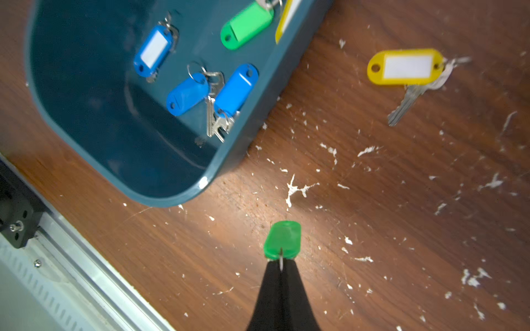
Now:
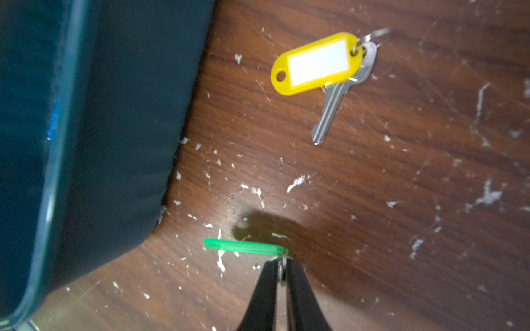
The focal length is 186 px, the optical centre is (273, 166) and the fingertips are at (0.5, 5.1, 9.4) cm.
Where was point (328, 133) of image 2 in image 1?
[400, 120]
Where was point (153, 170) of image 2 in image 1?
[262, 116]
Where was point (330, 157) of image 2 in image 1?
[397, 137]
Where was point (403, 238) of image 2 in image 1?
[433, 201]
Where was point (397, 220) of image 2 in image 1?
[432, 188]
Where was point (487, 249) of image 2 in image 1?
[484, 215]
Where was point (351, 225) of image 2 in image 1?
[400, 187]
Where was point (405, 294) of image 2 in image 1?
[424, 237]
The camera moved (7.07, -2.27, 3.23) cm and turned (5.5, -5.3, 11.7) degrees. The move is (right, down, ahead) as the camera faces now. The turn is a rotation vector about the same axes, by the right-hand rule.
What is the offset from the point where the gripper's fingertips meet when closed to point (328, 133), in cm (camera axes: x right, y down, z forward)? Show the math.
Match in image 1: (400, 120)
Lens distortion: small
Corrected for the turn = (400, 120) rotated by (-5.5, 5.3, -11.7) degrees = (412, 109)
Parallax in x = 412 - 328 = 84 px
Pixels from centre = 412 - 273 = 139 px
Depth = (focal length × move right - pixels from centre × move ahead) / parallax = (186 × 7.07 - 139 × 3.23) / 84 = (1315.02 - 448.97) / 84 = 866.05 / 84 = 10.3 cm
Right of the camera ≈ 3.0 cm
Down from the camera ≈ -1.7 cm
Offset = (right, down, depth) - fingertips = (3.0, -1.7, 10.3) - (0.5, 5.1, 9.4) = (2.5, -6.8, 0.9) cm
Between the fingers? no
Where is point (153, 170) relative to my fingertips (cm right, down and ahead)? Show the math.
Match in image 1: (262, 116)
Lens distortion: small
Corrected for the turn = (262, 116) rotated by (-5.5, 5.3, -11.7) degrees = (271, 136)
Parallax in x = 271 - 153 = 118 px
Pixels from centre = 271 - 273 = -2 px
Depth = (focal length × move right - pixels from centre × move ahead) / parallax = (186 × 7.07 - (-2) × 3.23) / 118 = (1315.02 - (-6.46)) / 118 = 1321.48 / 118 = 11.2 cm
Right of the camera = (x - centre x) × depth / focal length = (153 - 273) × 11.2 / 186 = -7.2 cm
Down from the camera = (y - centre y) × depth / focal length = (170 - 166) × 11.2 / 186 = 0.2 cm
Offset = (right, down, depth) - fingertips = (-7.2, 0.2, 11.2) - (0.5, 5.1, 9.4) = (-7.7, -4.9, 1.8) cm
Between the fingers? no
